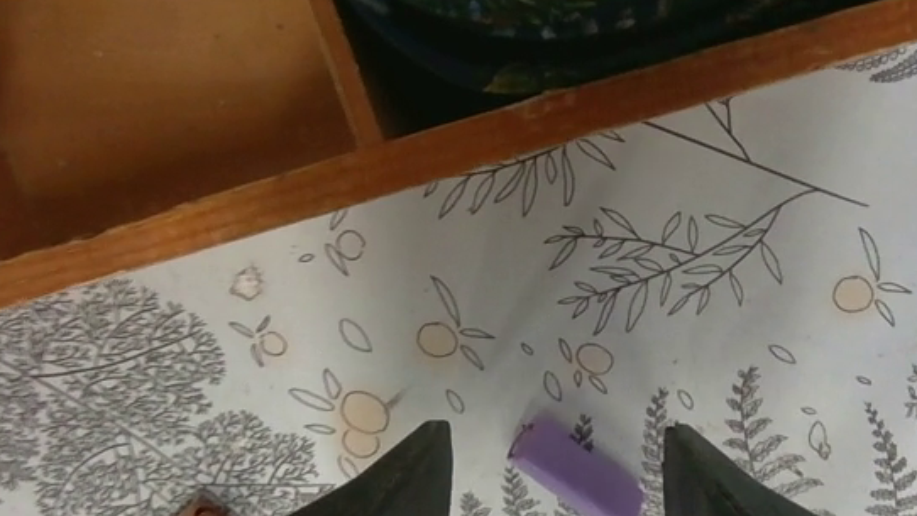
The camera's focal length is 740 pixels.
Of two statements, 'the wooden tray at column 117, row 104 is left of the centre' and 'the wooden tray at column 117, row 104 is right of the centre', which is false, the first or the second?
the second
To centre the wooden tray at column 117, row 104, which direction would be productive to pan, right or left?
left
